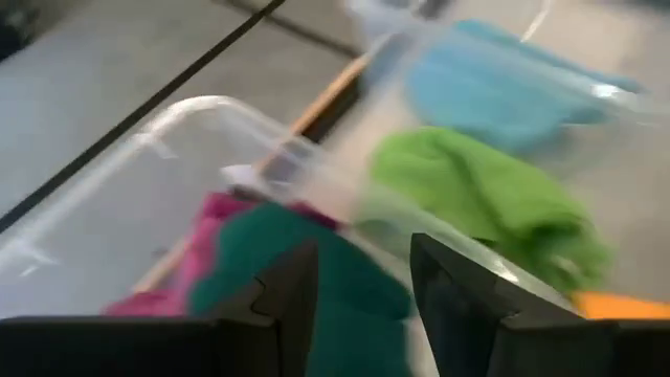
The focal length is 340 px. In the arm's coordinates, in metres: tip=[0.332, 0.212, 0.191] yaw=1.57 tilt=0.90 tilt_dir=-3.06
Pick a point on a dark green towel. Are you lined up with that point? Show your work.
Dark green towel: pixel (335, 288)
Going straight down, the gripper lands at: (373, 297)
Gap right in the image ≈ -0.017 m
Gap up in the image ≈ 0.004 m
Image right, in the arm's axes = (cos(yaw), sin(yaw)) = (cos(1.57), sin(1.57)) = (0.001, 1.000)
Image up, in the arm's axes = (-sin(yaw), cos(yaw)) = (-1.000, 0.001)
Move = gap right * image right + gap up * image up = -0.017 * (0.001, 1.000) + 0.004 * (-1.000, 0.001) = (-0.004, -0.017) m
Goal = tip + move = (0.332, 0.212) + (-0.004, -0.017) = (0.328, 0.195) m
Length of the move = sqrt((-0.004)^2 + (-0.017)^2) = 0.017 m
Lined up (within 0.02 m)? 0.017 < 0.02, so yes
